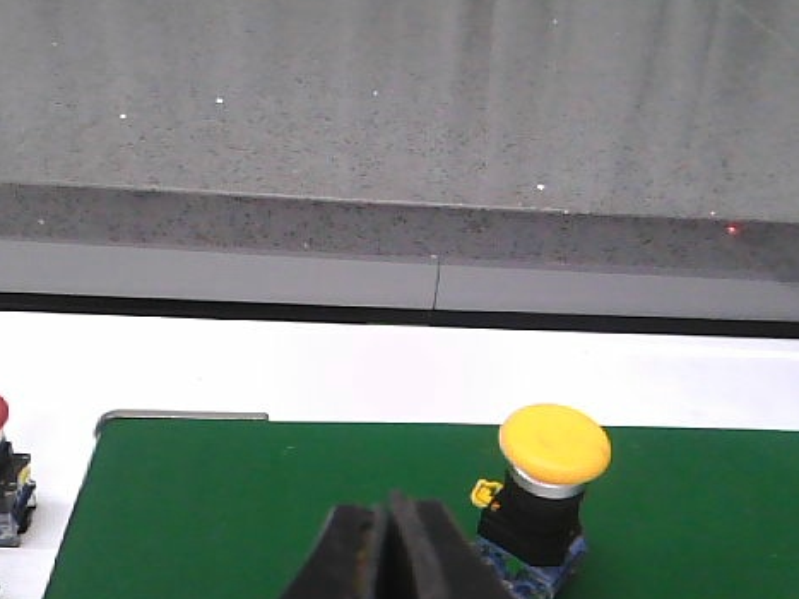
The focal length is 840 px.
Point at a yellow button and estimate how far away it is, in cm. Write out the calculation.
Pixel: (553, 444)
Endpoints: (500, 444), (609, 444)
Apparent span = 609 - 500 = 109 px
Physical span ≈ 3.9 cm
Distance from the camera = focal length · physical span / apparent span = 840 · 3.9 / 109 = 30.1 cm
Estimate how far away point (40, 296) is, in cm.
58.2
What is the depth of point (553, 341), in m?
0.589
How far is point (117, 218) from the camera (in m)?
0.537
